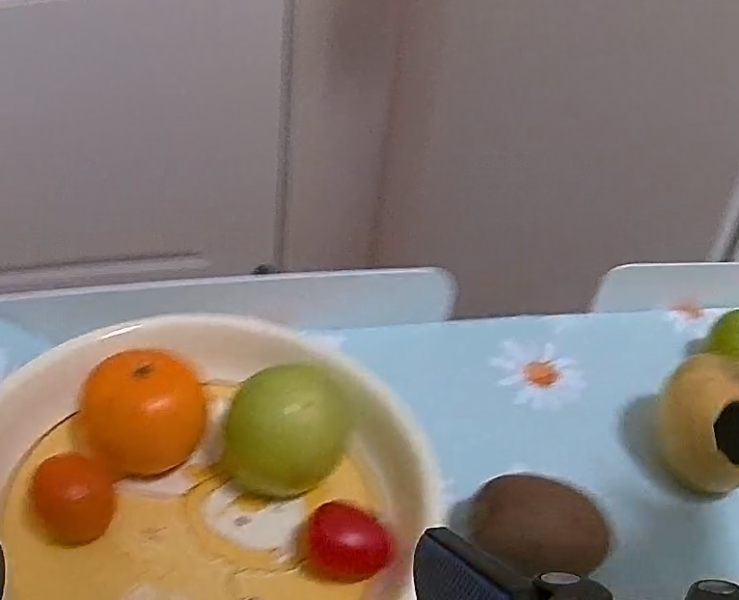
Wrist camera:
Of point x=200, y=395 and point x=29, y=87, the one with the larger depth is point x=29, y=87.
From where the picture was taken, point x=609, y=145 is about 69 centimeters away.
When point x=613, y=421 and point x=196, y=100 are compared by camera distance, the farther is point x=196, y=100.
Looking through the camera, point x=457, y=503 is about 32 centimeters away.
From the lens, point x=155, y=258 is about 134 centimeters away.
